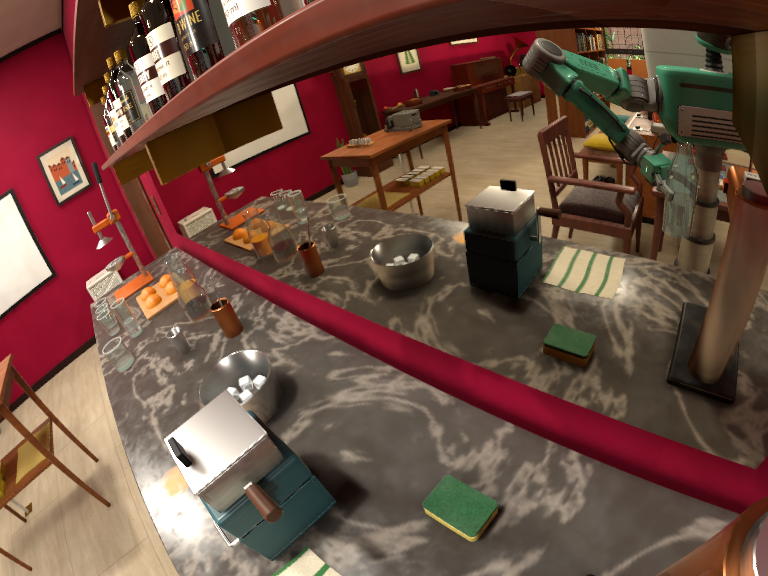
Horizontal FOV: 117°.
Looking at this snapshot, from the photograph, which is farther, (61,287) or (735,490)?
(61,287)

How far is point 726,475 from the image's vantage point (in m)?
0.324

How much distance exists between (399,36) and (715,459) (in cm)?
61.2

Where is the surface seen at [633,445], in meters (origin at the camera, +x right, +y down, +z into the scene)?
(0.371, 0.234, 0.437)

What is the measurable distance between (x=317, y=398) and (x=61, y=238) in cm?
364.9

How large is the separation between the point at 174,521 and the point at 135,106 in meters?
0.967

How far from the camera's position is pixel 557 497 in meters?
0.454

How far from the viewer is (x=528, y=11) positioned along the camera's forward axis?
152 millimetres

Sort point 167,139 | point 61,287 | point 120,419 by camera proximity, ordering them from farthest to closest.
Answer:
point 61,287 → point 120,419 → point 167,139

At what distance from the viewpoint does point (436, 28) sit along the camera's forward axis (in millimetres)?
203

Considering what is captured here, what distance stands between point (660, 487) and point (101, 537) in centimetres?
242.4

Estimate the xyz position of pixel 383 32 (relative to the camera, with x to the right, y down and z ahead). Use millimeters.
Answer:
(0, -135, 167)

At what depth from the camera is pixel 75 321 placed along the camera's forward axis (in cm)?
294.1

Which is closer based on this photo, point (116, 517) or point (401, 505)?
point (401, 505)

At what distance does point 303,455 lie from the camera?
2.073 feet

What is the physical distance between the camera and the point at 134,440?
73.2cm

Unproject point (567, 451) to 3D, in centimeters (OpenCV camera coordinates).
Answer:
(29.3, 26.1, 51.0)

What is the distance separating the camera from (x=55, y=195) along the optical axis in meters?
2.520

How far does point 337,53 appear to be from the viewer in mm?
240

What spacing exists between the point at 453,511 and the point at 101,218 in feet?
13.035

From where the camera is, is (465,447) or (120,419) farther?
(120,419)

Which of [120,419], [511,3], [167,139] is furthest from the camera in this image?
[120,419]

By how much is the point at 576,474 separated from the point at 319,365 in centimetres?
57.7
